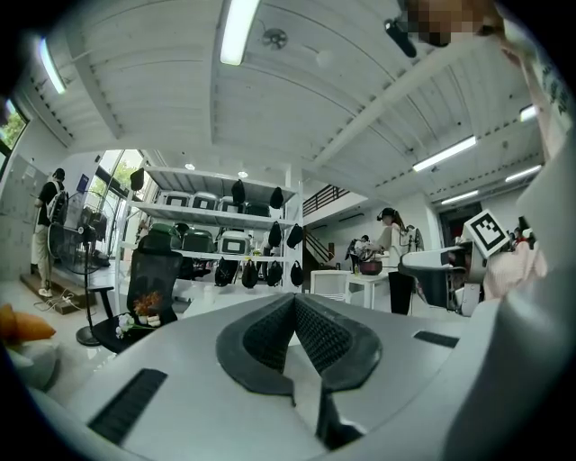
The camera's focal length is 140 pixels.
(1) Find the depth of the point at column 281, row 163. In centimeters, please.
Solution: Approximately 229.6 cm.
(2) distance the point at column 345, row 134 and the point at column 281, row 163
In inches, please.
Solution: Roughly 46.0 in.
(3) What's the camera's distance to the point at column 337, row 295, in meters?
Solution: 1.424 m from the camera.
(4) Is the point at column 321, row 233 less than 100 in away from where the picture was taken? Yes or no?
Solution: no
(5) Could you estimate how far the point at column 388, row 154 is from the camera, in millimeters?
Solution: That's 2094 mm.
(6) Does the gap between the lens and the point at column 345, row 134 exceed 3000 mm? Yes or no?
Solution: no
